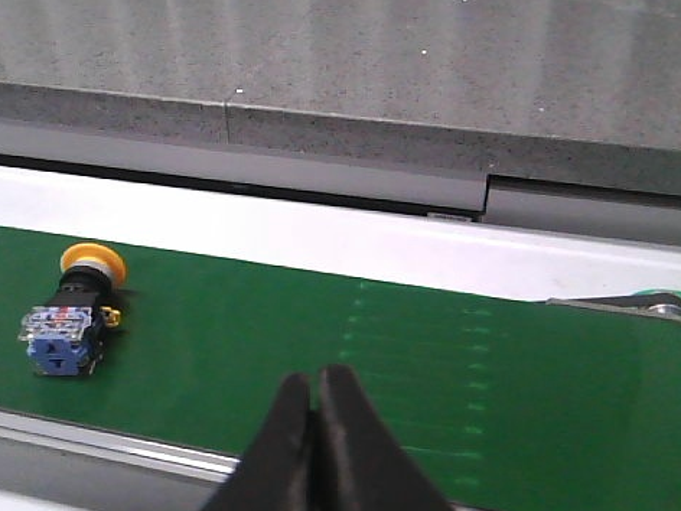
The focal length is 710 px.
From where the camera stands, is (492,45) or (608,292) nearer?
(608,292)

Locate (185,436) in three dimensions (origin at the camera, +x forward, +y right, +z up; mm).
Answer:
(350, -76, -89)

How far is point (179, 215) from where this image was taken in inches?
24.57

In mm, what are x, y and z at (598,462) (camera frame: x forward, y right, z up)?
(339, 118, -95)

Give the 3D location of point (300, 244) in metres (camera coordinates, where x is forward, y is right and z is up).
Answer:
(0.592, -0.033, 0.009)

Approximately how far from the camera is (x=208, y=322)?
414 mm

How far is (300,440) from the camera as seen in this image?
0.09 metres

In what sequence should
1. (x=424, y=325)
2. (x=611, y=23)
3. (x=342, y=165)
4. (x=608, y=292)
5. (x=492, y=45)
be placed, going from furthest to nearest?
(x=611, y=23) → (x=492, y=45) → (x=342, y=165) → (x=608, y=292) → (x=424, y=325)

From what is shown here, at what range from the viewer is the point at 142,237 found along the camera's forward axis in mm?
601

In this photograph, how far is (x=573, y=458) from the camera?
341 millimetres

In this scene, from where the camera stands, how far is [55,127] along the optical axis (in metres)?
0.64

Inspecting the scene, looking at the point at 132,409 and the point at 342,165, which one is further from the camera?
the point at 342,165

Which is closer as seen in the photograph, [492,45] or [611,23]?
[492,45]

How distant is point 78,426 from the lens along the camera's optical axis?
13.95 inches

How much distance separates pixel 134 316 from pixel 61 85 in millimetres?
308

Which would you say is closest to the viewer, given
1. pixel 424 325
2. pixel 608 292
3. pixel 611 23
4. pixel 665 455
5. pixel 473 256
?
pixel 665 455

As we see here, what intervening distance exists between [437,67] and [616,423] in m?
0.40

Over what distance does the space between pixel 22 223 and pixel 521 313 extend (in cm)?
44.0

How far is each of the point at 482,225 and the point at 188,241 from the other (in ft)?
0.83

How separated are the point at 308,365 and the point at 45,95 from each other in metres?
0.40

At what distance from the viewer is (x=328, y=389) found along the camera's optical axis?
10.5 cm

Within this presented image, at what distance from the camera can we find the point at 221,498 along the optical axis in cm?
7.7

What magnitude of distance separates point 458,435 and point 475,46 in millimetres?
467
